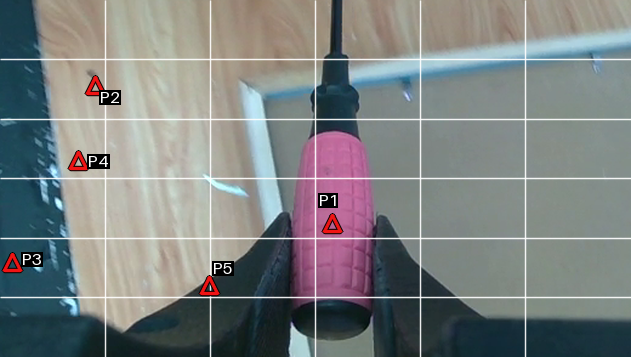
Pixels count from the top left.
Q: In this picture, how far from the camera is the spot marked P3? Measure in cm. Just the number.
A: 36.6
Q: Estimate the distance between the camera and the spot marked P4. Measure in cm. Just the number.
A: 38.5
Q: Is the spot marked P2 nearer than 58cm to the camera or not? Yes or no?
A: Yes
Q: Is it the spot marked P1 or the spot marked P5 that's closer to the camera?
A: spot marked P5
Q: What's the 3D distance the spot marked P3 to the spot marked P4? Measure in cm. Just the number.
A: 7.9
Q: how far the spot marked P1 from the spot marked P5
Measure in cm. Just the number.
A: 4.1
